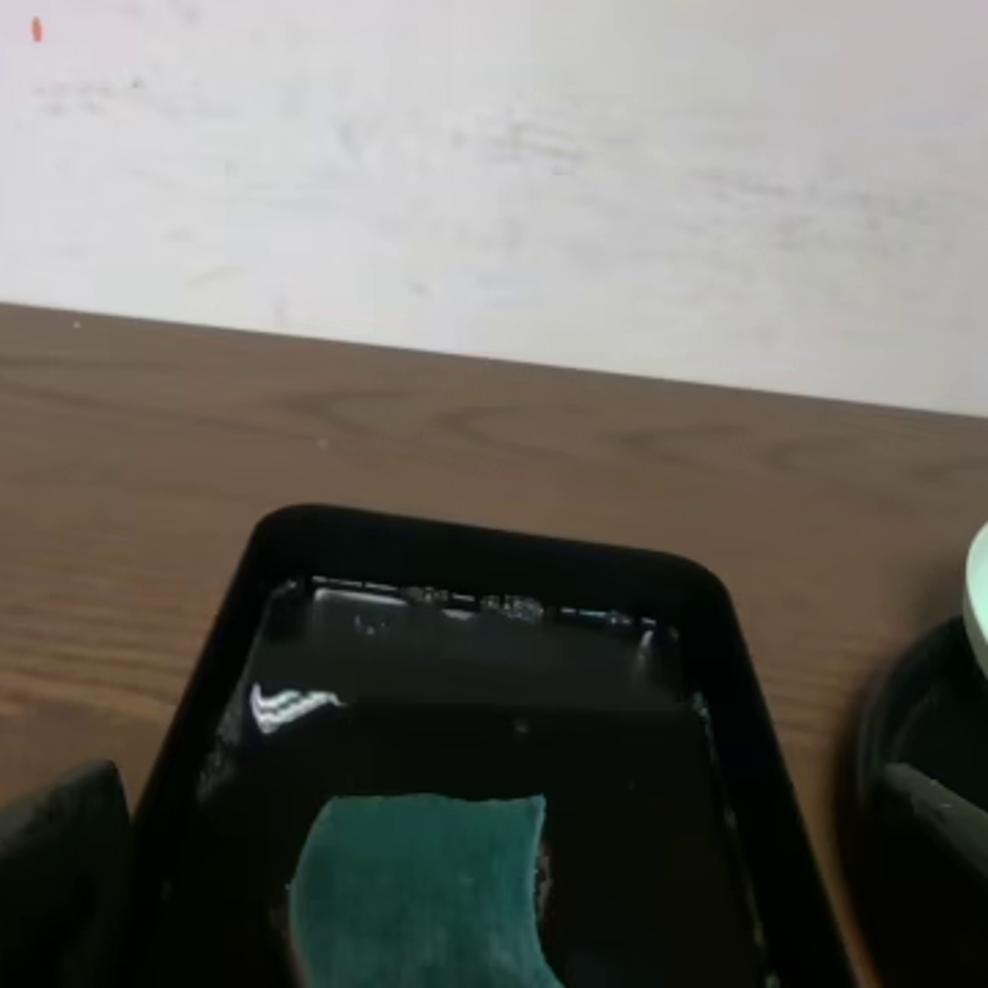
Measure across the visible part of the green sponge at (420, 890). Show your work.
True size ≈ 7.0 cm
Endpoints: (289, 890), (536, 890)
Size in pixels = 536 - 289 = 247 px
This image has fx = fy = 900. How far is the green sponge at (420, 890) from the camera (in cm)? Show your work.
Depth = focal length × true size / size in pixels = 900 × 7.0 / 247 = 25.5 cm
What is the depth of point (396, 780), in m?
0.29
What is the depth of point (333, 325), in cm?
57.1
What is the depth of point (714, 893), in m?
0.27
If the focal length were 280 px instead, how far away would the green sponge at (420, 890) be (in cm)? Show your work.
Depth = focal length × true size / size in pixels = 280 × 7.0 / 247 = 7.9 cm
